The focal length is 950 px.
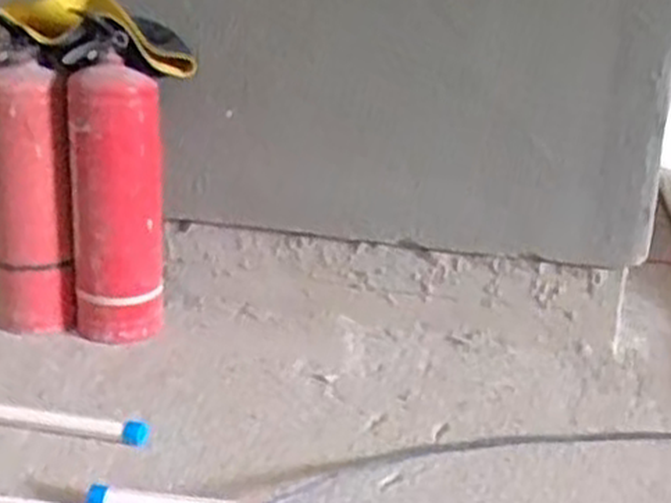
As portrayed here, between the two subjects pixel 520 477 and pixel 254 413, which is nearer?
pixel 520 477

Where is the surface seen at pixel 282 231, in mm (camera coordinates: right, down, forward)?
(-83, -32, 1502)

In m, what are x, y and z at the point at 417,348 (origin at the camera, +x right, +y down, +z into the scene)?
(0.128, 0.151, 1.479)

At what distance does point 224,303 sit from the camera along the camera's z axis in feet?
5.06

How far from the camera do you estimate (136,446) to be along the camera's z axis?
1.15m

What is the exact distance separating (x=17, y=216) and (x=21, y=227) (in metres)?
0.02

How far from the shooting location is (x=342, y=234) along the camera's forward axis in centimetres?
150.9

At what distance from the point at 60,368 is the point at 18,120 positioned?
1.151 ft

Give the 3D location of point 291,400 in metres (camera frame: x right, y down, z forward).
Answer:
(-0.060, 0.201, 1.277)

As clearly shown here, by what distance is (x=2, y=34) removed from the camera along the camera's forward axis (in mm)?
1317

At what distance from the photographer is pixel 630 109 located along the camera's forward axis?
1.29 m

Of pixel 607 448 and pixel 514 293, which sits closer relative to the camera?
pixel 607 448

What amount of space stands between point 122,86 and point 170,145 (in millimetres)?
185

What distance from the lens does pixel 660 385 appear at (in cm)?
138.0

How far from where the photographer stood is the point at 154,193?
139.4 cm

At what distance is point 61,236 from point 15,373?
20.4 centimetres

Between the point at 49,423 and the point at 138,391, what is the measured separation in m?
0.14

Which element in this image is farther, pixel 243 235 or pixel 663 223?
pixel 663 223

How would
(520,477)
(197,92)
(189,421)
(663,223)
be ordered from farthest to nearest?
(663,223) > (197,92) > (189,421) > (520,477)

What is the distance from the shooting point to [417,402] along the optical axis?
130.6 cm

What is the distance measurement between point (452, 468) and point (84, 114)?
27.08 inches

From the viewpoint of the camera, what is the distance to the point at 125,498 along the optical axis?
1.01m

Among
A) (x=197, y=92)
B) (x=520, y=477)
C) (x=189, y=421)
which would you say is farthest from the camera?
(x=197, y=92)
